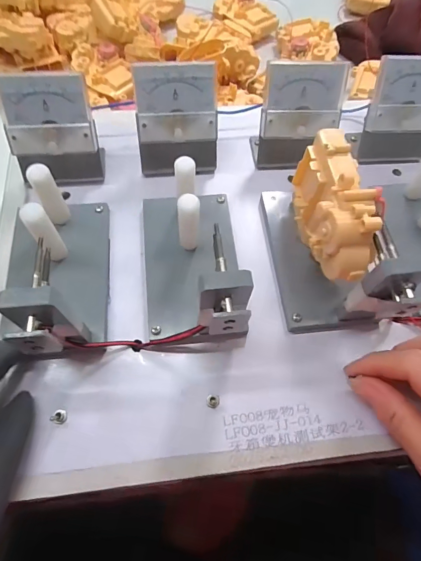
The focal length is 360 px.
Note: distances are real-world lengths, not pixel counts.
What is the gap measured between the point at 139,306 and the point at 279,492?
439 millimetres

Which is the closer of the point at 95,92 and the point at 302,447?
the point at 302,447

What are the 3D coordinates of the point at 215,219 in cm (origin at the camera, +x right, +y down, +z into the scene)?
(0.4, -4.9, 29.1)

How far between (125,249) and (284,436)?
0.585 ft

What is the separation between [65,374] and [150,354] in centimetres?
5.7

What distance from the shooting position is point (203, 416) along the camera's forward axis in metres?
0.24

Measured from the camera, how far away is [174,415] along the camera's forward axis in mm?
236

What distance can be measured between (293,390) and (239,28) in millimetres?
476

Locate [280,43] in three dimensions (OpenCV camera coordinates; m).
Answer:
(0.096, -0.326, 0.500)

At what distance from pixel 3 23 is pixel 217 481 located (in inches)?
25.93

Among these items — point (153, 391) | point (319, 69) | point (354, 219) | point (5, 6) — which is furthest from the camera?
point (5, 6)

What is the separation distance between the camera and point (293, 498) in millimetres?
540

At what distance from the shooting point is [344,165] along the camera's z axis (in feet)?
0.76

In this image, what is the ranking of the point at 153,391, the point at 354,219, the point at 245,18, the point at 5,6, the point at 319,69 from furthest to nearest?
the point at 245,18
the point at 5,6
the point at 319,69
the point at 153,391
the point at 354,219

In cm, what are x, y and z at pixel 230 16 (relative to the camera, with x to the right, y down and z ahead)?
(2.7, -36.0, 49.5)

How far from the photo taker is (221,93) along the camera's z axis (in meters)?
0.42

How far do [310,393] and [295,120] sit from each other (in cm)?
21.5

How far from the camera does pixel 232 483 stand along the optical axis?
1.853 ft

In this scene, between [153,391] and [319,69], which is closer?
[153,391]

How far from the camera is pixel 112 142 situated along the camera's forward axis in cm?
33.3

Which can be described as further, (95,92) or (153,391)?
(95,92)

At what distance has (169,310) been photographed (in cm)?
25.6

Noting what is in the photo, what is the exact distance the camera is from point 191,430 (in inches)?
9.11
